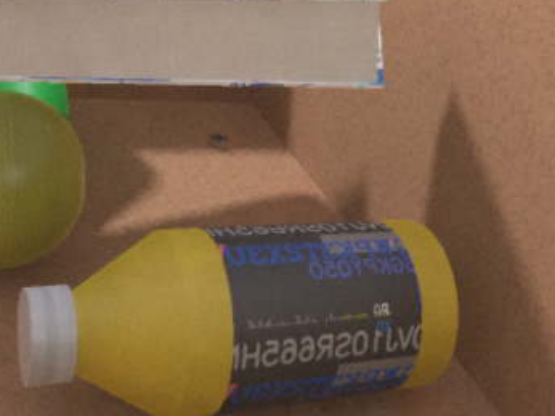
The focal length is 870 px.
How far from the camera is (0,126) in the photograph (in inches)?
12.62

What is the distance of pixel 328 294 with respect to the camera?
0.941ft

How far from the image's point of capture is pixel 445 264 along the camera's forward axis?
309 millimetres

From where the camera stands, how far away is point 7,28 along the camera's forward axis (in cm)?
24.7

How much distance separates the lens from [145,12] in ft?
0.790

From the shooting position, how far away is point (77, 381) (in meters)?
0.310

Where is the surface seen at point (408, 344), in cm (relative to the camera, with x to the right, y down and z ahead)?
(4.5, 4.6, 30.0)

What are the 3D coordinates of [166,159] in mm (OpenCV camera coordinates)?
(-59, -26, 467)

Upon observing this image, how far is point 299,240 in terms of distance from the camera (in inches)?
11.70

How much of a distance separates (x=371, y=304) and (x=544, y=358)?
2.76 inches

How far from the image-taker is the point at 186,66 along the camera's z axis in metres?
0.247

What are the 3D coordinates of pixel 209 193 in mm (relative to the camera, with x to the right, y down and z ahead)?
(-34, -7, 444)

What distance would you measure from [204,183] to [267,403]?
0.179 meters

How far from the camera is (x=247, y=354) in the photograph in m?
0.275
